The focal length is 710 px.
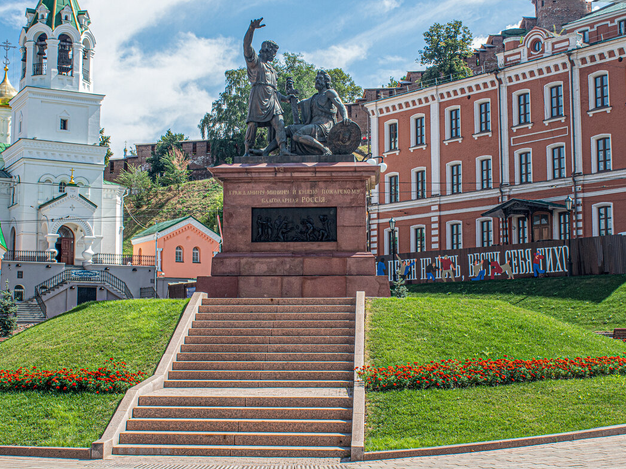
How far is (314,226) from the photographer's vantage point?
18.6 meters

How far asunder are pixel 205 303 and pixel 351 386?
5342mm

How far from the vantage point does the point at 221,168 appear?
1867cm

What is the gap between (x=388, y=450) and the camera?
981 cm

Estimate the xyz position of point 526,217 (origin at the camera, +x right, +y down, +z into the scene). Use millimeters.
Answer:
(12470, -983, 41734)

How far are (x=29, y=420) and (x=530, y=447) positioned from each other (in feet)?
25.0

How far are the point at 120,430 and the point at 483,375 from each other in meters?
6.07

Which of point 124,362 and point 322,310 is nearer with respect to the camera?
point 124,362

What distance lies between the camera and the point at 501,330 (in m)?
14.9

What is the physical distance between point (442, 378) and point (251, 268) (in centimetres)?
733

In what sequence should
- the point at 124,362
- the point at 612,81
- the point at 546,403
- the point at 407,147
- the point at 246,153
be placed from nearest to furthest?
the point at 546,403 → the point at 124,362 → the point at 246,153 → the point at 612,81 → the point at 407,147

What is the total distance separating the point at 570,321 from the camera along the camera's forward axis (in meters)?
24.5

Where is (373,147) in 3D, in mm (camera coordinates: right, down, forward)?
(4273, -6104, 50063)

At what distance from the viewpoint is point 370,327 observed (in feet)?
48.4

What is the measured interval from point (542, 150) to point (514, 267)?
10.6m

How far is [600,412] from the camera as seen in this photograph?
36.2ft

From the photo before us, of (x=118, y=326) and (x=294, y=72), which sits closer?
(x=118, y=326)

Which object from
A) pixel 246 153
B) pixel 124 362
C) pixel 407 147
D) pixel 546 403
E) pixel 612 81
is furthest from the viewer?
pixel 407 147

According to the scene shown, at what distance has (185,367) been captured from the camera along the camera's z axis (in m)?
13.6

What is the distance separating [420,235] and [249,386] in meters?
35.4

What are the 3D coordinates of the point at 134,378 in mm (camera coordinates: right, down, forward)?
(-3161, 2552, 12592)

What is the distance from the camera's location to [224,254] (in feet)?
60.5

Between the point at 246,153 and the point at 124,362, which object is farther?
the point at 246,153
